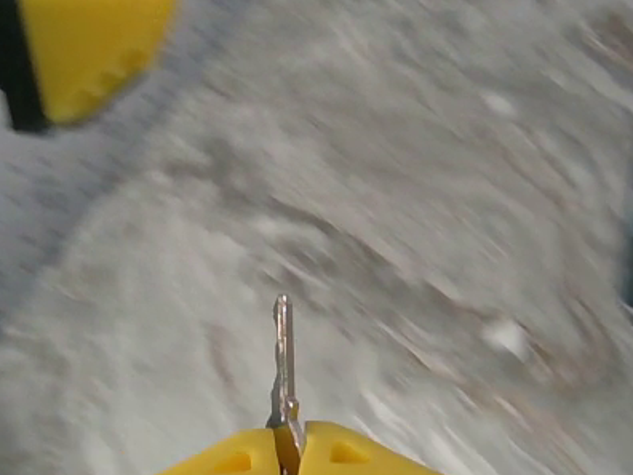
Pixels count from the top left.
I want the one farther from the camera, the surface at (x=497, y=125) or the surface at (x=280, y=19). The surface at (x=280, y=19) is deeper.
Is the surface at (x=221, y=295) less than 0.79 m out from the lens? yes
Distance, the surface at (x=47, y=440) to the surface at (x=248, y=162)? I'd say 0.296 m.
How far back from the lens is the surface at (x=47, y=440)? Estimated at 0.505 m.
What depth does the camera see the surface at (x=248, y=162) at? Depth: 0.579 m.
